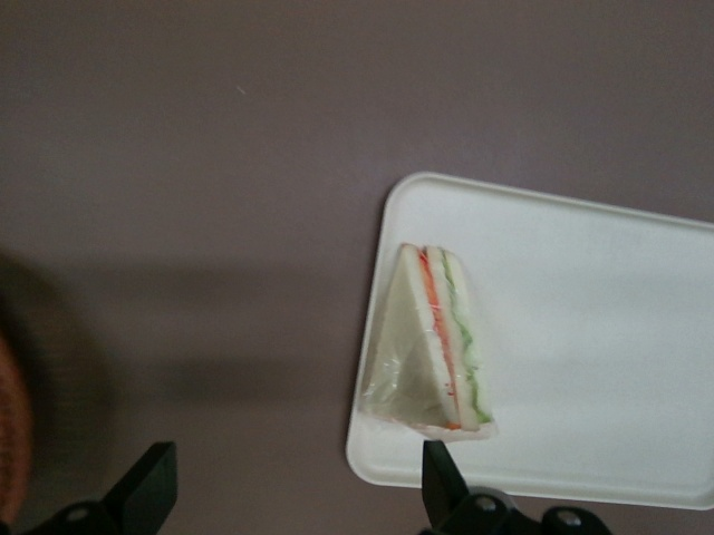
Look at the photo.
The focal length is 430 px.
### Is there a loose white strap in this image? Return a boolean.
false

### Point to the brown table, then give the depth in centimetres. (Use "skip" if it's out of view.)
191,167, 33.7 cm

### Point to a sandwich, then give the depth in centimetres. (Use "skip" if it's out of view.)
430,340, 30.9 cm

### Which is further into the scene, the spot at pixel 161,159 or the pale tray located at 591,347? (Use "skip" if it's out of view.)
pale tray located at 591,347

